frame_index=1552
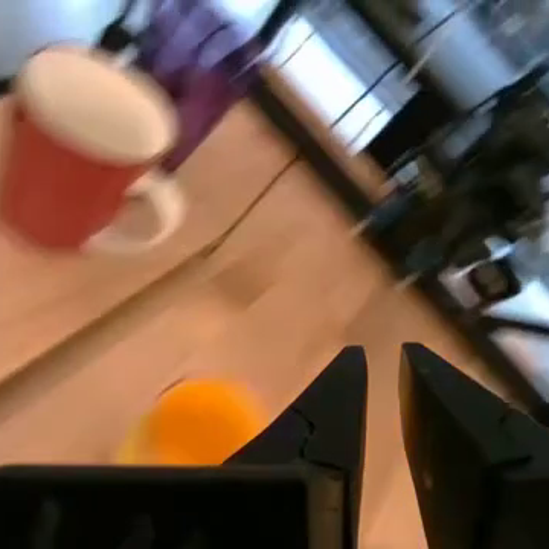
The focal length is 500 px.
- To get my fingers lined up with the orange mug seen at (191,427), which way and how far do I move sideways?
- That's 4.3 in left.
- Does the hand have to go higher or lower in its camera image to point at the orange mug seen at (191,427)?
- Down, in the image.
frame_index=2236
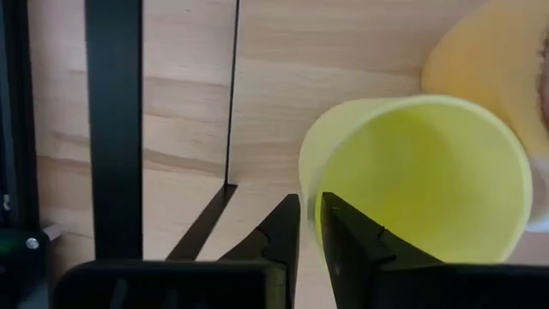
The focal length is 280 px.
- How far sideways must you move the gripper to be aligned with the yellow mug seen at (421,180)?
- 2.7 in right, roughly.
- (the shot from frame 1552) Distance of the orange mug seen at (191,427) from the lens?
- I'd estimate 14.4 in.
